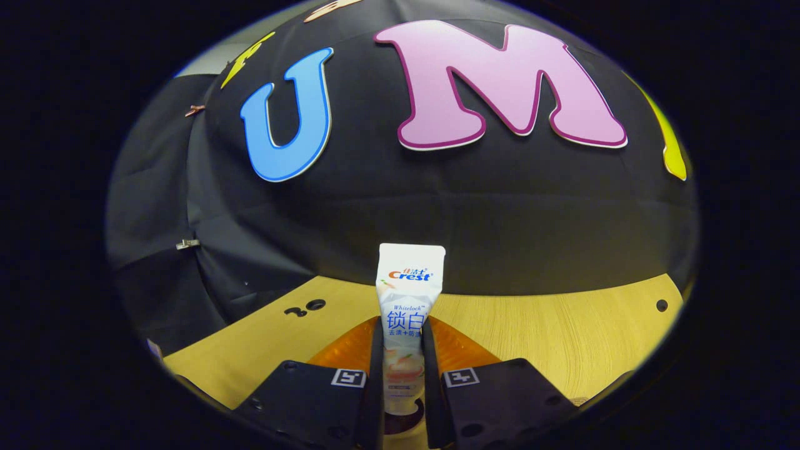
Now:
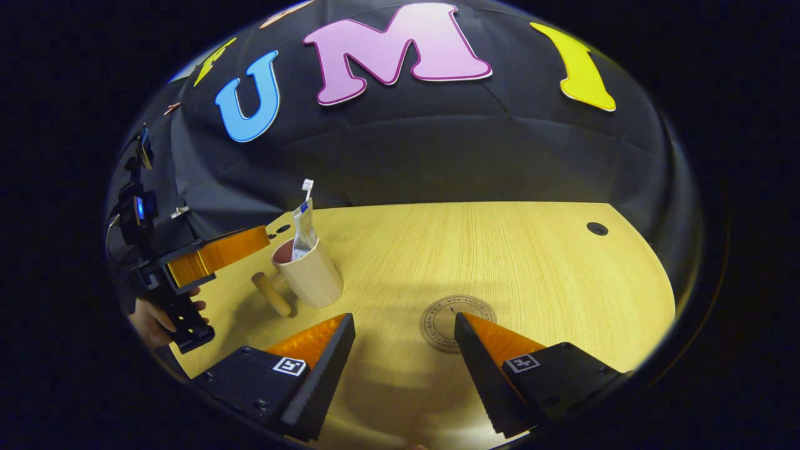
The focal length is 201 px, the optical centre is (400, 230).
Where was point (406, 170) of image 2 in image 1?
[508, 261]
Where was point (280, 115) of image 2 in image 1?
[328, 151]
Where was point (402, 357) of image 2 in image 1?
out of view
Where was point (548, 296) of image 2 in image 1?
out of view
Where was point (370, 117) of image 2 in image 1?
[482, 182]
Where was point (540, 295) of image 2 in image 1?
out of view
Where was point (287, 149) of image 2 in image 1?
[333, 206]
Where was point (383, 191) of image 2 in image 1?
[465, 282]
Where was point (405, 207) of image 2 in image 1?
[490, 302]
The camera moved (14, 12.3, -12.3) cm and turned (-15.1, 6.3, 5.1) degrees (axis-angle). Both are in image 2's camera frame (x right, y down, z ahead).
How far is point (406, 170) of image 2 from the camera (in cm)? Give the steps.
Same point in image 1: (508, 261)
Lens distortion: too large to triangulate
Estimated depth ≈ 45.8 cm
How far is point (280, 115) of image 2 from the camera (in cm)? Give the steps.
Same point in image 1: (328, 151)
Lens distortion: too large to triangulate
Estimated depth ≈ 36.4 cm
